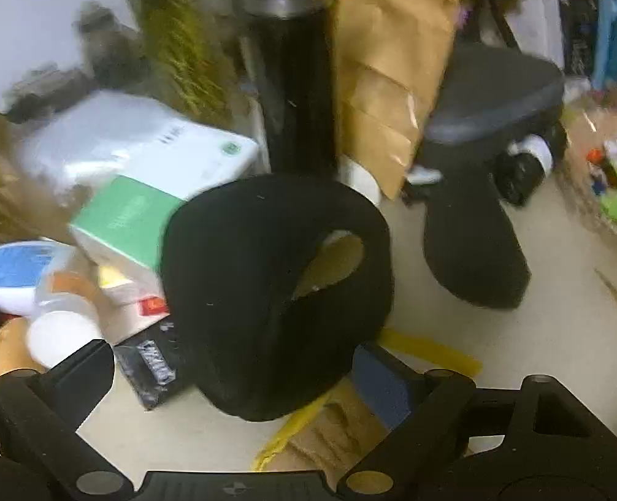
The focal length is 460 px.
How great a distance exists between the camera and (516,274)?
30.5 centimetres

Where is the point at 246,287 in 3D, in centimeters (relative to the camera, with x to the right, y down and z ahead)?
(-2.9, 1.8, 21.3)

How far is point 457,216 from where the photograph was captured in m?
0.337

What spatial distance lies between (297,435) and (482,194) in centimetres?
24.1

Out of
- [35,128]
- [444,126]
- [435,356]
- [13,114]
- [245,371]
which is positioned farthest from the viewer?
[13,114]

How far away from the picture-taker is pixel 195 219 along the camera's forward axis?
0.234 metres

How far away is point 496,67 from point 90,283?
1.446 feet

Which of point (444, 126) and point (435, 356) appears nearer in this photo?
point (435, 356)

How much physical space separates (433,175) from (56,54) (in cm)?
77.4

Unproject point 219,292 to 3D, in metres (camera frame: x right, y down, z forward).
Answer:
(-0.044, 0.021, 0.222)

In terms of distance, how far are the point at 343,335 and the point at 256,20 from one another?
0.209 metres

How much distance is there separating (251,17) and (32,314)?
258 millimetres

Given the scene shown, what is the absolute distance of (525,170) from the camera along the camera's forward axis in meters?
0.381

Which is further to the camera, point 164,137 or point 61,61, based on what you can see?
point 61,61

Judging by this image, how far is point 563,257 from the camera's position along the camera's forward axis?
1.166 feet

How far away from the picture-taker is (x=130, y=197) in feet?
1.013

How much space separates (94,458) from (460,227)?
31.1 cm

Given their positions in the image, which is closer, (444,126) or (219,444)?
(219,444)

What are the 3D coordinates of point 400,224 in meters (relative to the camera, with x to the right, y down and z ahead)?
(0.083, -0.023, 0.400)

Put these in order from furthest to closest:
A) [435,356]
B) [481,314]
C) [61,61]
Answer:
[61,61], [481,314], [435,356]

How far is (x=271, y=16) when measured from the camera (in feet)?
0.890

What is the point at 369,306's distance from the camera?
0.839 ft

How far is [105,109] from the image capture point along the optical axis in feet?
1.375
